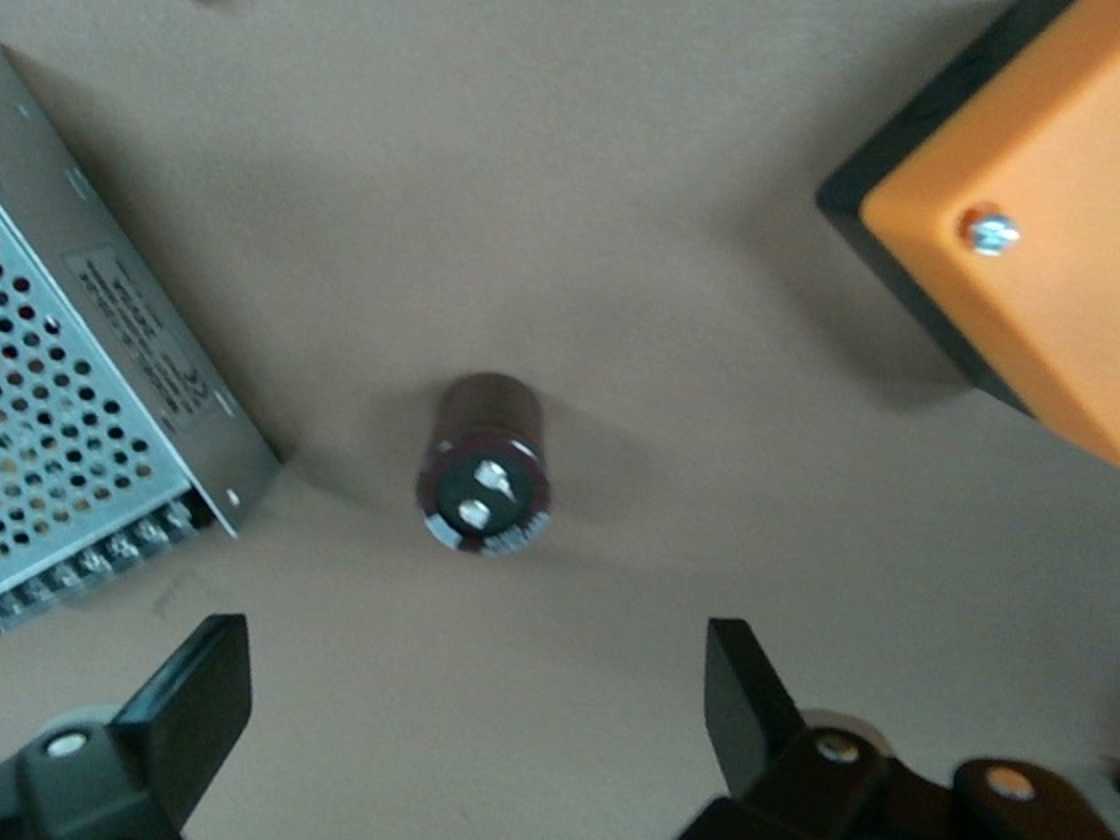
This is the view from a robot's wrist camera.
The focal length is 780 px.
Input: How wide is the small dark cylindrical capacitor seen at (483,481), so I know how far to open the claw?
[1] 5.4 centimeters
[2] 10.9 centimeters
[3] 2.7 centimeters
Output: 3
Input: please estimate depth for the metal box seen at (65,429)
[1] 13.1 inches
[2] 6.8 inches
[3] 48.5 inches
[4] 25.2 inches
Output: 2
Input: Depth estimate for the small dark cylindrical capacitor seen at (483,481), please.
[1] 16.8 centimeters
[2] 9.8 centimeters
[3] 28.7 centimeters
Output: 1
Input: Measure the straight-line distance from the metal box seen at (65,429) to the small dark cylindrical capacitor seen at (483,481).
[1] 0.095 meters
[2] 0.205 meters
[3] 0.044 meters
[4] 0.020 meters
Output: 1
